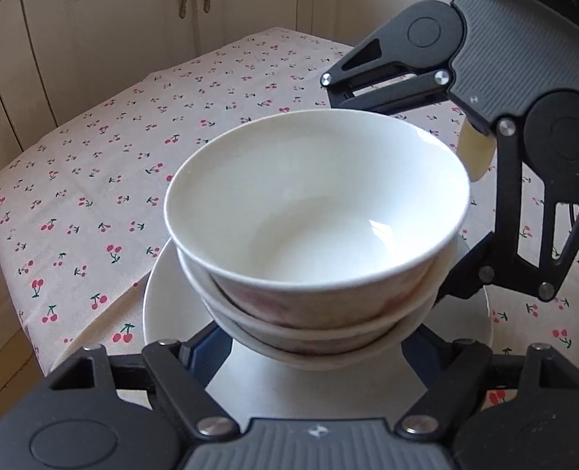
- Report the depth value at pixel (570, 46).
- 9.2 centimetres
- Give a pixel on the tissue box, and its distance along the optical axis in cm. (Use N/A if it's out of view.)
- N/A
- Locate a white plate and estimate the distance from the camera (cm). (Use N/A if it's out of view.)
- (163, 301), 17.3 centimetres
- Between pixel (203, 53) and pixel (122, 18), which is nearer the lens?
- pixel (122, 18)
